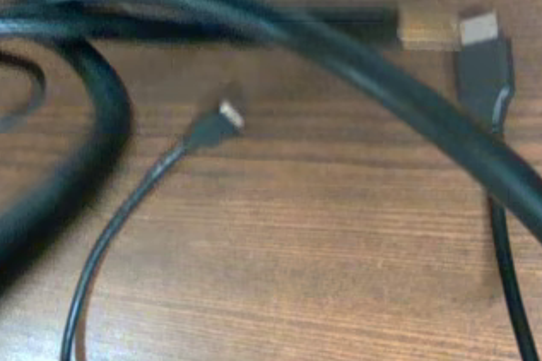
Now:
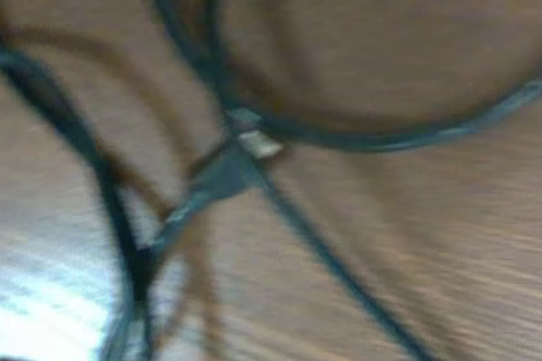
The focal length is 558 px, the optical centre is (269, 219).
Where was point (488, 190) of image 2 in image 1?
out of view
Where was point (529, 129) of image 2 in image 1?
out of view
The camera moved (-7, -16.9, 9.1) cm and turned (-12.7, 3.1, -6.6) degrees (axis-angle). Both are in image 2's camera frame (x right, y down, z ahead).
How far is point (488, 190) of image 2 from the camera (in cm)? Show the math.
Match in image 1: out of view, so can't triangulate
Depth by eye ≈ 14.9 cm
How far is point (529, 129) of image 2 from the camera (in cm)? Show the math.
Match in image 1: out of view, so can't triangulate
Depth by eye ≈ 14.3 cm
